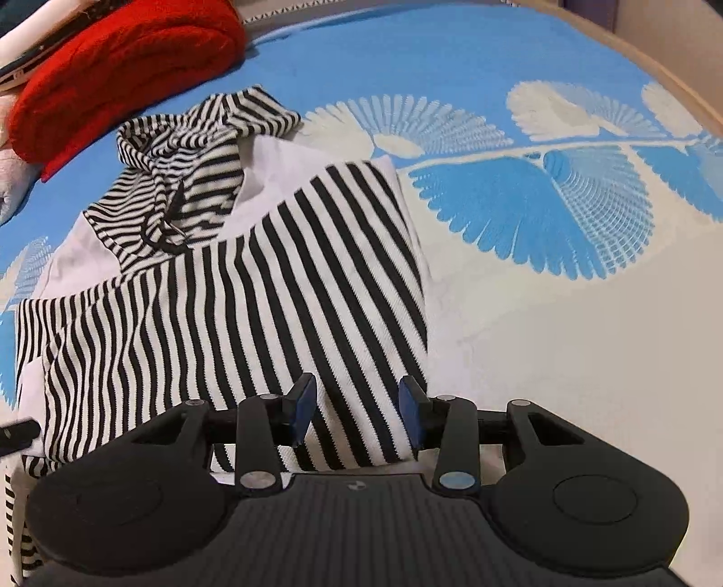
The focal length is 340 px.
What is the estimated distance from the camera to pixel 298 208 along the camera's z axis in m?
0.247

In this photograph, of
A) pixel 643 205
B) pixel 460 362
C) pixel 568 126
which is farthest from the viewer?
pixel 568 126

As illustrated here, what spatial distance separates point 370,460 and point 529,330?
13.2 cm

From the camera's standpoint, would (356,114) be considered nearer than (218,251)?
No

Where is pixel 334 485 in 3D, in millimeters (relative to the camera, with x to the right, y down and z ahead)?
(-5, 34, 56)

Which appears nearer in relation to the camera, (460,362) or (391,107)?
(460,362)

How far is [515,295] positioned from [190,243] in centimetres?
27.5

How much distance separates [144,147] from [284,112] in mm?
219

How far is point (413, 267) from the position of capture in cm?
22.7

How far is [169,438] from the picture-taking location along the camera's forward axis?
0.235ft

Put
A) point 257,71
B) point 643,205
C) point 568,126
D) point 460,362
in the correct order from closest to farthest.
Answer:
point 460,362, point 643,205, point 568,126, point 257,71

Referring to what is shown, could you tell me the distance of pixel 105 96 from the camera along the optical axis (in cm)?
43.5

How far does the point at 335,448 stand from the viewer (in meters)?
0.180

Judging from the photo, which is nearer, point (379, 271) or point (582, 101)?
point (379, 271)

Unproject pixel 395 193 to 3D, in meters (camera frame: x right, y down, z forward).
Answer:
(0.029, -0.087, 0.259)

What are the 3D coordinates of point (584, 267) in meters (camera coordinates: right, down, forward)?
(0.176, -0.028, 0.221)

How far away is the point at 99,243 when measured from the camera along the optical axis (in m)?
0.293

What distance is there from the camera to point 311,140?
0.340m

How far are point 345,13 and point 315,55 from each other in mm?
282

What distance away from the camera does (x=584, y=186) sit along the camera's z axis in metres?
0.261

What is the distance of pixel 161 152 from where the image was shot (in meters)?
0.374

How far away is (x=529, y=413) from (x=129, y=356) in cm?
26.9

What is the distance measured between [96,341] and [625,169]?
1.827 feet
